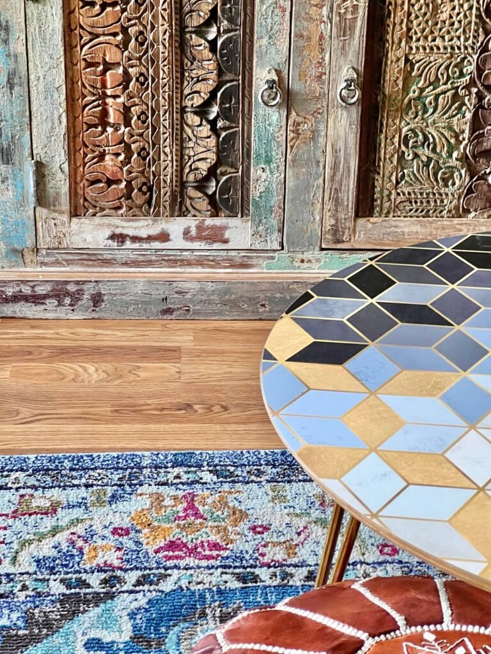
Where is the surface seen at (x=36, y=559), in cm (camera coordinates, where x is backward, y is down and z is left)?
(-145, 42, 38)

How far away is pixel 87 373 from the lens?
206 cm

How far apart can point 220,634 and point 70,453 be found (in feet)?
3.26

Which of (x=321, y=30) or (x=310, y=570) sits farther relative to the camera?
(x=321, y=30)

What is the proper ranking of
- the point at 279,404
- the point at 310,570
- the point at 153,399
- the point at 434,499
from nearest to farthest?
1. the point at 434,499
2. the point at 279,404
3. the point at 310,570
4. the point at 153,399

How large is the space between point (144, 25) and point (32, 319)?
2.86 feet

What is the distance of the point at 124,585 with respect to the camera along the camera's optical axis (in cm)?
140

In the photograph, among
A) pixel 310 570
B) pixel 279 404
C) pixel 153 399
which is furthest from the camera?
pixel 153 399

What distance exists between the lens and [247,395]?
1.99 metres

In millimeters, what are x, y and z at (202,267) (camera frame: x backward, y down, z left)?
(-2320, -171, 122)

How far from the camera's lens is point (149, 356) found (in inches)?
84.6

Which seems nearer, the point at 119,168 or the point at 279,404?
the point at 279,404

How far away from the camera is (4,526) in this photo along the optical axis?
1.53 m

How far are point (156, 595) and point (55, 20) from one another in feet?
4.81

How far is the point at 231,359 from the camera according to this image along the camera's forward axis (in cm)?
215

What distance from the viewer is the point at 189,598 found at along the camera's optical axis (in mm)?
1371

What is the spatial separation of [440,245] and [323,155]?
0.94m

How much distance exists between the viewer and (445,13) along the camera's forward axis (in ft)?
6.86

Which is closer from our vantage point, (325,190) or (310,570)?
(310,570)

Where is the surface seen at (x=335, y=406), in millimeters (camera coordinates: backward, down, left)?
(-928, 91, -104)

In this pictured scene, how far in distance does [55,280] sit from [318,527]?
112 centimetres

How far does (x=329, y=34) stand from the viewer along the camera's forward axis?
6.89 ft

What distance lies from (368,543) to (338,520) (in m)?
0.42
